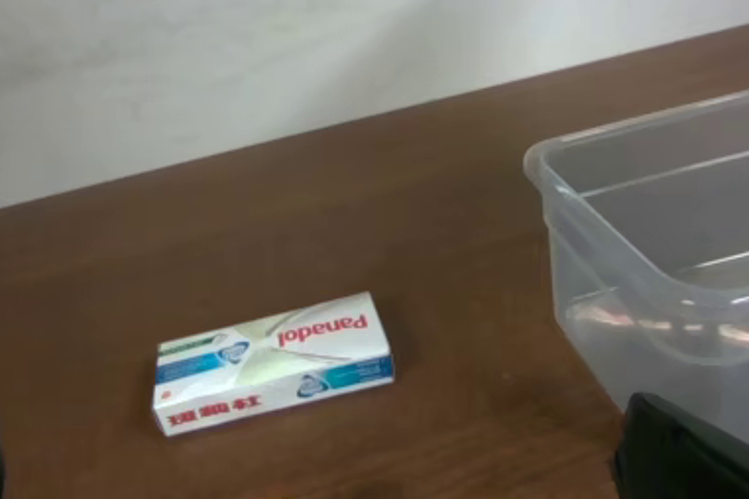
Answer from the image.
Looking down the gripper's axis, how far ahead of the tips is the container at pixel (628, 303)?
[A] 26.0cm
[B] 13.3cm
B
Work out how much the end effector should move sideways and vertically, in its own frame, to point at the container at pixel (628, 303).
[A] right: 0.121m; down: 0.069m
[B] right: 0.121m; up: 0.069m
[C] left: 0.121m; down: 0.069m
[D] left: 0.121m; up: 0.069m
A
